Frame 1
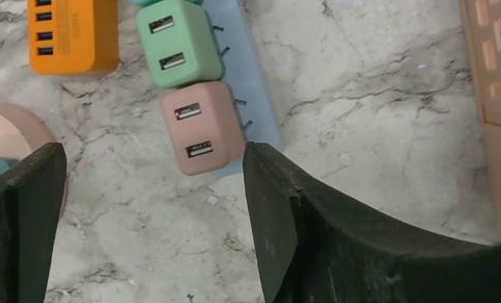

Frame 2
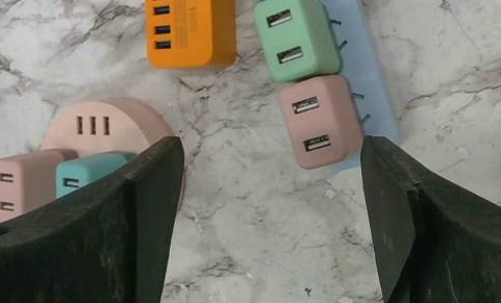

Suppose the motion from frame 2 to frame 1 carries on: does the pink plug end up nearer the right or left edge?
left
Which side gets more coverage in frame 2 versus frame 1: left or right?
left
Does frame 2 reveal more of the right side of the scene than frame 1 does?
no
